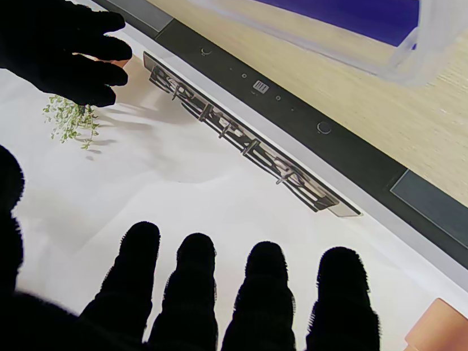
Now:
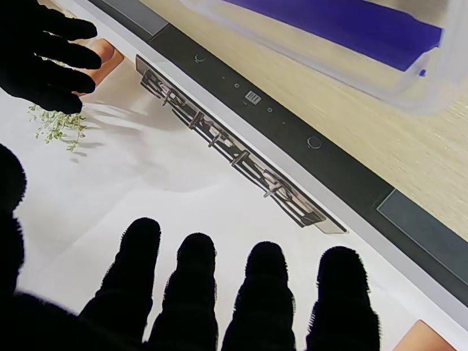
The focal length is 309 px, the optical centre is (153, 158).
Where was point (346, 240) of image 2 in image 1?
[360, 222]
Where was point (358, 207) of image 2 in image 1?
[371, 189]
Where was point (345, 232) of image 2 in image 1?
[359, 214]
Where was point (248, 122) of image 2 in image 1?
[257, 111]
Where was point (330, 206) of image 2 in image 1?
[343, 189]
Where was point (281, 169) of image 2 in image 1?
[292, 156]
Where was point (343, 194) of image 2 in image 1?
[356, 177]
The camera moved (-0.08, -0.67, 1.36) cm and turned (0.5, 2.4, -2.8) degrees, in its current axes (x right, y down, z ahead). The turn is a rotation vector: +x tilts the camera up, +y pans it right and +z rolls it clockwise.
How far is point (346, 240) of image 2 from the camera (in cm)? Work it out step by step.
Same point in image 1: (360, 222)
Lens distortion: small
Corrected for the turn = (360, 222) rotated by (-0.5, -2.4, 2.8) degrees = (339, 233)
Disparity in x = 339 - 346 = -7 px, too small to triangulate
Estimated depth ~ 46.6 cm
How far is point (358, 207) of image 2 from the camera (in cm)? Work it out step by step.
Same point in image 1: (371, 189)
Lens distortion: small
Corrected for the turn = (371, 189) rotated by (-0.5, -2.4, 2.8) degrees = (351, 201)
Disparity in x = 351 - 358 = -7 px, too small to triangulate
Estimated depth ~ 46.0 cm
